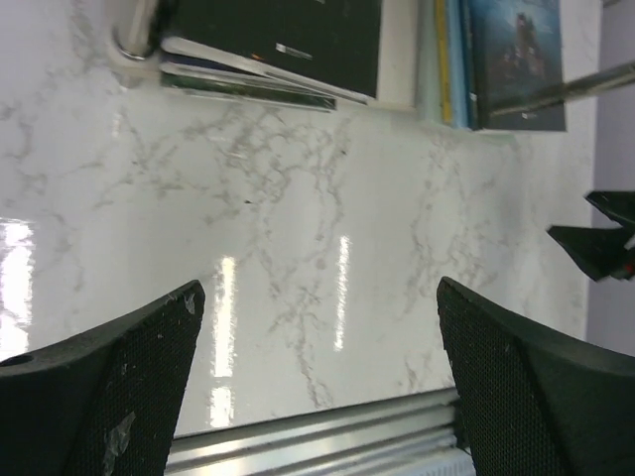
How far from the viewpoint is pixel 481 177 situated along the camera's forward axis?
0.57 m

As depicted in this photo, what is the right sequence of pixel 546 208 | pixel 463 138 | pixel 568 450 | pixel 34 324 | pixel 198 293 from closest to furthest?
pixel 568 450, pixel 198 293, pixel 34 324, pixel 463 138, pixel 546 208

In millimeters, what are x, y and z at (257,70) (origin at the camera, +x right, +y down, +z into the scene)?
(-44, -114, 262)

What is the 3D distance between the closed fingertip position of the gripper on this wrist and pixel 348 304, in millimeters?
319

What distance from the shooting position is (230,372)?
1.282 ft

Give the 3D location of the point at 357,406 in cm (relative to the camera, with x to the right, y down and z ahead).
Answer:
(4.2, 20.2, 47.0)

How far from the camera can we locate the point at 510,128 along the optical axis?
39.4 centimetres

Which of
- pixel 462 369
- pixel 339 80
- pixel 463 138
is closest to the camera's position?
pixel 462 369

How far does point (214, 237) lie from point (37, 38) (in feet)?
0.70

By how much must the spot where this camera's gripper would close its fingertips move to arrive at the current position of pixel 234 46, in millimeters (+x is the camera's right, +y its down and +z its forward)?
(-54, -140, 93)

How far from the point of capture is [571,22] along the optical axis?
2.289ft

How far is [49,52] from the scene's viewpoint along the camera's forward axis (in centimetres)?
31.1

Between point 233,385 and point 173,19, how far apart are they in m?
0.32

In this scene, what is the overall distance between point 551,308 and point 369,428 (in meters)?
0.41

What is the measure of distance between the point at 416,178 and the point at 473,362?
1.379 feet

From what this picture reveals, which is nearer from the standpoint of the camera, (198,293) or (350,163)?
(198,293)

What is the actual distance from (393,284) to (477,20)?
30.1cm

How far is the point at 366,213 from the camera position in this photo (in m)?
0.47

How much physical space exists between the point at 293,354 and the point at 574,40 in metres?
0.75

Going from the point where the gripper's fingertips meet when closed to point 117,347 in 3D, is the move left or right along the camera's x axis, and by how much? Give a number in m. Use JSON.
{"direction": "left", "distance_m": 0.046}

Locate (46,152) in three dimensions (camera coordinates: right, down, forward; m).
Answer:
(-0.224, -0.071, 0.311)

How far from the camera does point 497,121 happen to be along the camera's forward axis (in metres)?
0.38

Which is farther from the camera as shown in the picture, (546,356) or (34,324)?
(34,324)

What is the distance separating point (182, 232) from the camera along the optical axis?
365 mm

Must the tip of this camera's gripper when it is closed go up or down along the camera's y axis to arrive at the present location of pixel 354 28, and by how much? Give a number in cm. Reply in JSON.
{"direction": "up", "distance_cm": 17.6}

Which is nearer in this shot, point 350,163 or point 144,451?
point 144,451

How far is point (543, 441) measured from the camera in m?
0.08
